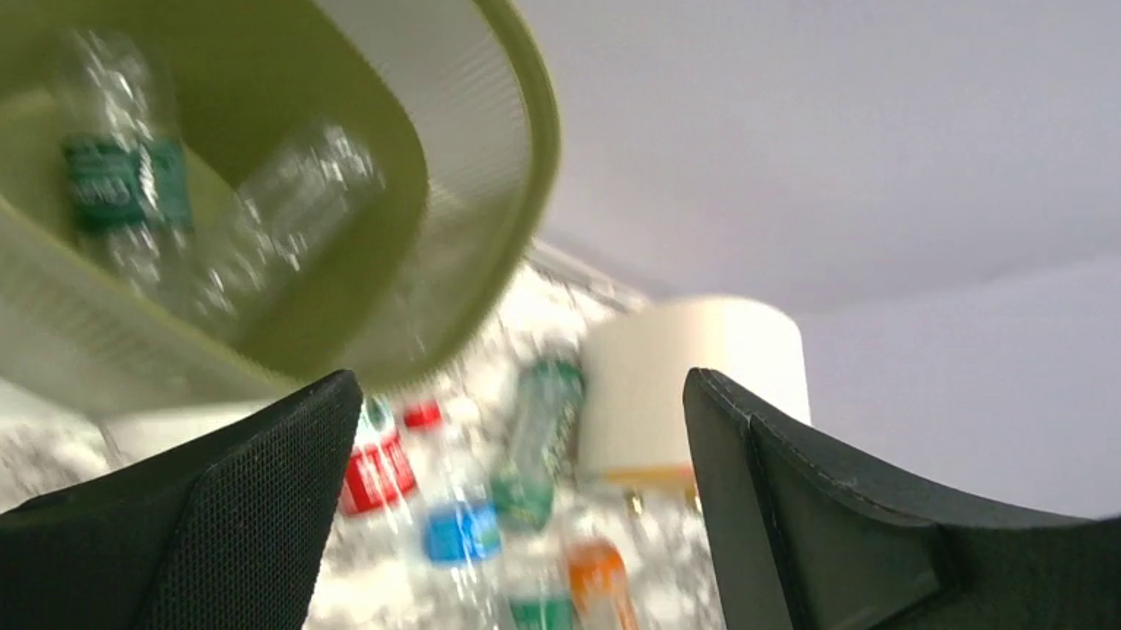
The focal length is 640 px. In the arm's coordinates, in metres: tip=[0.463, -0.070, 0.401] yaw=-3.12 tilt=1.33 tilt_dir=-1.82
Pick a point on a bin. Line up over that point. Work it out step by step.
Bin: at (488, 133)
Going straight down, the gripper lands at: (89, 471)
Gap right in the picture: about 0.102 m
Gap up in the picture: about 0.180 m
Picture right, in the arm's axes = (cos(yaw), sin(yaw)) = (cos(-3.12), sin(-3.12)) = (-1.000, -0.022)
Picture up, in the arm's axes = (-sin(yaw), cos(yaw)) = (0.022, -1.000)
Move = gap right * picture right + gap up * picture up = 0.102 * (-1.000, -0.022) + 0.180 * (0.022, -1.000) = (-0.098, -0.182) m
New position = tip + move = (0.463, -0.070) + (-0.098, -0.182) = (0.365, -0.252) m
Length of the move = sqrt((-0.098)^2 + (-0.182)^2) = 0.207 m
Lined up before the move (within 0.02 m)? 0.207 >= 0.02, so no
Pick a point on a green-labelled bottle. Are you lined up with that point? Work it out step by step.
Green-labelled bottle: at (116, 184)
Going straight down, the gripper lands at: (89, 471)
Gap right in the picture: about -0.037 m (as if seen from straight overhead; perspective puts the point's pixel right of the landing spot)
Gap up in the picture: about 0.158 m
Picture right, in the arm's axes = (cos(yaw), sin(yaw)) = (cos(-3.12), sin(-3.12)) = (-1.000, -0.022)
Picture up, in the arm's axes = (-sin(yaw), cos(yaw)) = (0.022, -1.000)
Move = gap right * picture right + gap up * picture up = -0.037 * (-1.000, -0.022) + 0.158 * (0.022, -1.000) = (0.040, -0.157) m
New position = tip + move = (0.463, -0.070) + (0.040, -0.157) = (0.503, -0.227) m
Length of the move = sqrt(0.040^2 + (-0.157)^2) = 0.162 m
Lined up (within 0.02 m)? 0.162 >= 0.02, so no
